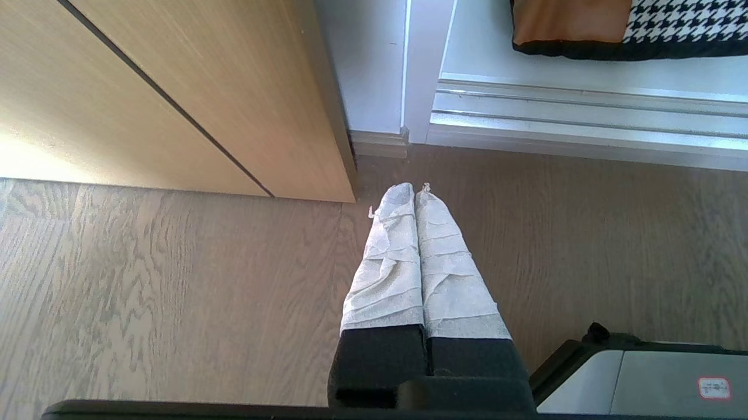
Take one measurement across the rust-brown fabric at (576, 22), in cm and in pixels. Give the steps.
Actual size ≈ 17.3 cm
Endpoints: (514, 22), (626, 22)
Apparent size = 626 - 514 = 112 px
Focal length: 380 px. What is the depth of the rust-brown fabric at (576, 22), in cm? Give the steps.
Distance from the camera = focal length × actual size / apparent size = 380 × 17.3 / 112 = 58.7 cm
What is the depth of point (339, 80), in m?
0.524
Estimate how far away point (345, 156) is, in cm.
51.5
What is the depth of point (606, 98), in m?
0.670
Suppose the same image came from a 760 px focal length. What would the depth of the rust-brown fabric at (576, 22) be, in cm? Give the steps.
Distance from the camera = focal length × actual size / apparent size = 760 × 17.3 / 112 = 117.4 cm
